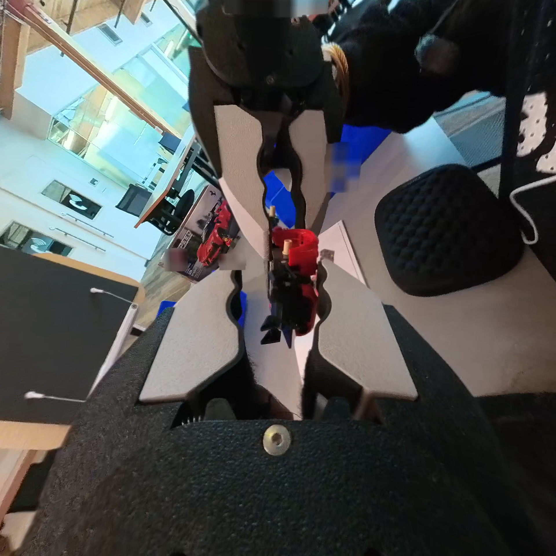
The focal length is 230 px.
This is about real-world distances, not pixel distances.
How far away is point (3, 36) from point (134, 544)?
5765 mm

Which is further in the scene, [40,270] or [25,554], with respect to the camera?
[40,270]

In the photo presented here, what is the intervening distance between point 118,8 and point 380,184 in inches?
296.77

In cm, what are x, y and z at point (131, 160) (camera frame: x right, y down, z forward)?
(-310.2, -247.9, 492.4)

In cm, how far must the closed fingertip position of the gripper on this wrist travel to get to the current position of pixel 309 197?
4.6

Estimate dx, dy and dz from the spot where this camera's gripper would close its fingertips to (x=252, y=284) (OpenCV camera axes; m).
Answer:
(-0.060, 0.024, 0.394)

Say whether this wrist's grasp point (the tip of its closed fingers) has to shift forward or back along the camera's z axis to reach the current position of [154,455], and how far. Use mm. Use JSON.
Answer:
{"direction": "back", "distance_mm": 97}

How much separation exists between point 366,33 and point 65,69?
6.786 m

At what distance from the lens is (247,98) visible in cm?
14.0

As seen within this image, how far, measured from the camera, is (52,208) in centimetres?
403.9

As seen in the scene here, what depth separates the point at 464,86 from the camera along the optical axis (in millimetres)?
245

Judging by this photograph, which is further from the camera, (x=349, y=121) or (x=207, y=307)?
(x=349, y=121)

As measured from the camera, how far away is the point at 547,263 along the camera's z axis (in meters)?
0.203

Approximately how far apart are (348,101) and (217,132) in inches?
6.62

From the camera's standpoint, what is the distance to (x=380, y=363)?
0.229 ft

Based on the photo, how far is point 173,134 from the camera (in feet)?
12.135

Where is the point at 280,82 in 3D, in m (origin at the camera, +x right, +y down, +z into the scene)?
(0.001, -0.115, 0.138)

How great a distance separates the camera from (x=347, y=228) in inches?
15.96

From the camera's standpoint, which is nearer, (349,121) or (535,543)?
(535,543)

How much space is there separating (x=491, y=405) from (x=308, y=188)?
0.719 ft

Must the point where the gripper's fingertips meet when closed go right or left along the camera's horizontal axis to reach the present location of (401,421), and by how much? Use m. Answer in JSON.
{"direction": "right", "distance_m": 0.030}

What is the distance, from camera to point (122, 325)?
0.509 m

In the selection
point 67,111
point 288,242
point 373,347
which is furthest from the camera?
point 67,111

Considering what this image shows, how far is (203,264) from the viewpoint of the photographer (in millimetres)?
681

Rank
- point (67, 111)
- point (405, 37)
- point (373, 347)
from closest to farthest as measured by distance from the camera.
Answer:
point (373, 347)
point (405, 37)
point (67, 111)

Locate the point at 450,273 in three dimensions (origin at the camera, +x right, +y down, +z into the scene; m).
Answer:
(0.181, -0.005, 0.245)

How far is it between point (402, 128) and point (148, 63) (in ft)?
23.158
